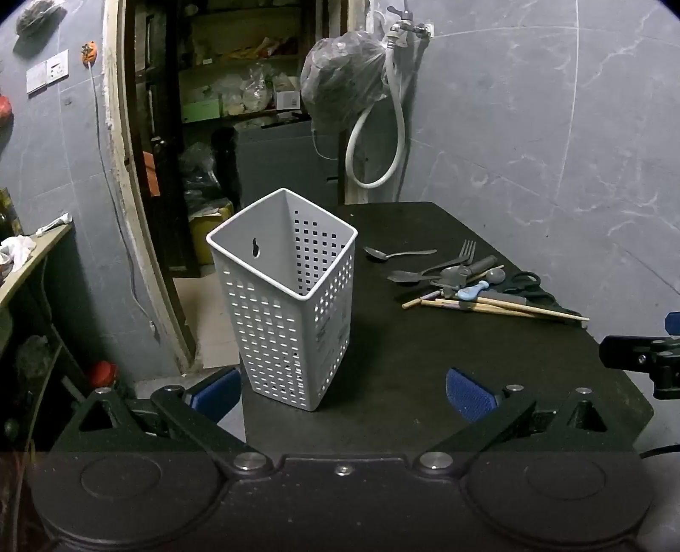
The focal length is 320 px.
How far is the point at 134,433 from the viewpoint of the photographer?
61mm

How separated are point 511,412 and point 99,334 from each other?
4.354 feet

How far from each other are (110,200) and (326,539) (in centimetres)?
104.2

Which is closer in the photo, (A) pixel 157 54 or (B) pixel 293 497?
(B) pixel 293 497

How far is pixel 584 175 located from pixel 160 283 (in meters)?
1.206

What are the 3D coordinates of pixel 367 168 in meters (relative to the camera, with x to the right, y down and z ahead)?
(0.076, -0.398, 0.954)

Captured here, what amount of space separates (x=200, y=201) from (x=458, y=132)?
1464 millimetres

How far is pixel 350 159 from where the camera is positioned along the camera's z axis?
78.9 centimetres

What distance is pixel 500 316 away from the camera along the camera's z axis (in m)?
0.413

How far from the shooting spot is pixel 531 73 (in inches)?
14.34

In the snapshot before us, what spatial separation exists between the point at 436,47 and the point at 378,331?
0.704 m

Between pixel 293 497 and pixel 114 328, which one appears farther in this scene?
pixel 114 328

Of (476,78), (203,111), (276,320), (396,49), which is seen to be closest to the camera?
(276,320)

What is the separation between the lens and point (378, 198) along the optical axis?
1.014 meters

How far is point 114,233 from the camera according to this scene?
798 mm

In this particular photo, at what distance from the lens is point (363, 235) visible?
1.992 feet

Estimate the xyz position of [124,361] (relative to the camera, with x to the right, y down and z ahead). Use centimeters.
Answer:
(-90.0, 28.1, 106.1)

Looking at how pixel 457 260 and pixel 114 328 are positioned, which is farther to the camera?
pixel 114 328

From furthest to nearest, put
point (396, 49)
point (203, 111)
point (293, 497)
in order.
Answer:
1. point (203, 111)
2. point (396, 49)
3. point (293, 497)

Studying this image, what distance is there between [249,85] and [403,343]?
2015mm

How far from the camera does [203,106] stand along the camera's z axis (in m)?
1.565

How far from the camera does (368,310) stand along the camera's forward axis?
1.385ft

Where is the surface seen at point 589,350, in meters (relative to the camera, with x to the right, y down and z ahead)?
(0.350, 0.081, 0.350)
